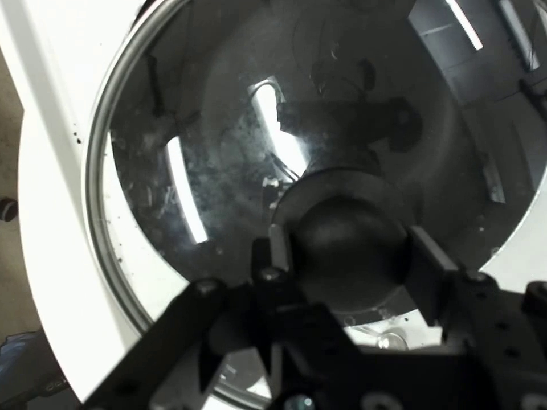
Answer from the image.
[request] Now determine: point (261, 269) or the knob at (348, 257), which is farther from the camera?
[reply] The knob at (348, 257) is the more distant one.
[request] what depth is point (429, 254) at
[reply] 14.5 cm.
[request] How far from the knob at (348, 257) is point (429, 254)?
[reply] About 2.8 cm apart.
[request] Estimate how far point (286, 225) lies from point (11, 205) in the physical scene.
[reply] It's about 142.7 cm.
